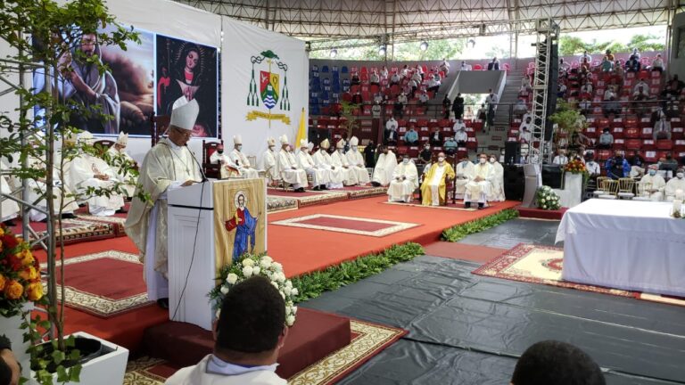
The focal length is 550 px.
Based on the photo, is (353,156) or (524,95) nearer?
(353,156)

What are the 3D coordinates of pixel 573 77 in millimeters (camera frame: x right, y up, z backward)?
(8481, 4232, -20266)

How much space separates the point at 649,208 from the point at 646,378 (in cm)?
310

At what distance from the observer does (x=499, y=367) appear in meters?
3.44

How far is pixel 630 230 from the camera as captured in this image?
5289 mm

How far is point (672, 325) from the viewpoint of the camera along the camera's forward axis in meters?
4.30

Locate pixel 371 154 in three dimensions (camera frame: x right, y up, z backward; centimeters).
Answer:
(96, 125, -1828)

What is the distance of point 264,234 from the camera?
3873 millimetres

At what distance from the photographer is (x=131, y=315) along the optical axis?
3629mm

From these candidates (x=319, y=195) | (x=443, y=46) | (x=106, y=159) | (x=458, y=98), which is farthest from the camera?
(x=443, y=46)

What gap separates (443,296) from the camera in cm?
501

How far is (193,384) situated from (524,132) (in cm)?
1787

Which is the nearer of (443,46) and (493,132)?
(493,132)

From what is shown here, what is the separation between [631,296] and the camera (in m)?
5.12

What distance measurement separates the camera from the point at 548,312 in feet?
15.0

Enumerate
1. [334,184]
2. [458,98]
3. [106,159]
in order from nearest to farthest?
1. [106,159]
2. [334,184]
3. [458,98]

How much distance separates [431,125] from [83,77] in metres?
12.8

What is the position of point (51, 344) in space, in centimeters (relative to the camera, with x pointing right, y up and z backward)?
(-131, -68, -248)

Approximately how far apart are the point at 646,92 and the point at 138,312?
19268mm

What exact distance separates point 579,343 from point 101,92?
9.66 metres

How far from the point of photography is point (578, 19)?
72.9 ft

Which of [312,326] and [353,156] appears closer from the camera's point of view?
[312,326]

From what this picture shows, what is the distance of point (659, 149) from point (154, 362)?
1738cm
